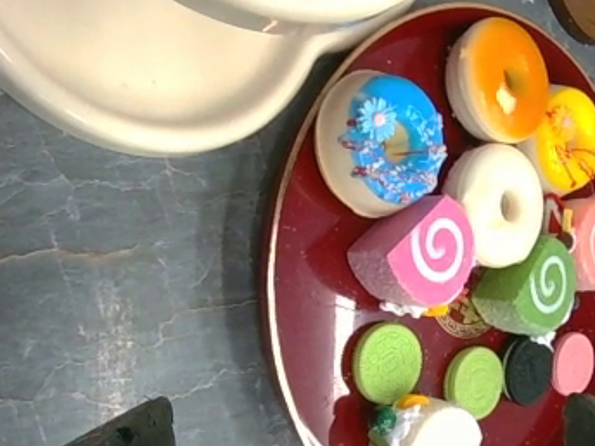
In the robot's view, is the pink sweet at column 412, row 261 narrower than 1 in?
no
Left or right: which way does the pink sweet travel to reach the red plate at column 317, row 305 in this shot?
left
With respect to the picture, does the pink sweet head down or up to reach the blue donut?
up
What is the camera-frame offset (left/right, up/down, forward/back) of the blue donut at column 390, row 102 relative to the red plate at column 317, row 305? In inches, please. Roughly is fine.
1 in right, 4 in up, 1 in back
